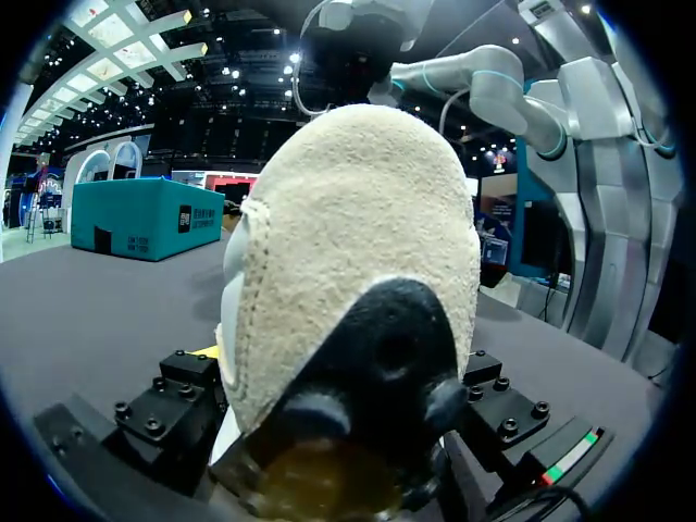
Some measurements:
pixel [264, 123] further from lens than pixel [352, 214]
Write 1 for yes and 0 for no.
Answer:
1
how far away is pixel [266, 421] from the camera in this shot
(in centimeters) Number only.
Answer:
4.4
Is it the case that pixel [158, 188] lies farther from the camera than pixel [451, 170]? Write 1 for yes and 0 for no.
Answer:
1
Which has the larger distance to the camera, pixel [194, 257] or pixel [210, 159]?
Answer:
pixel [210, 159]
If you measured straight from pixel [210, 159] to pixel [264, 123] with a ruler, what would you get, in centimeters? Number only.
Answer:
153.4
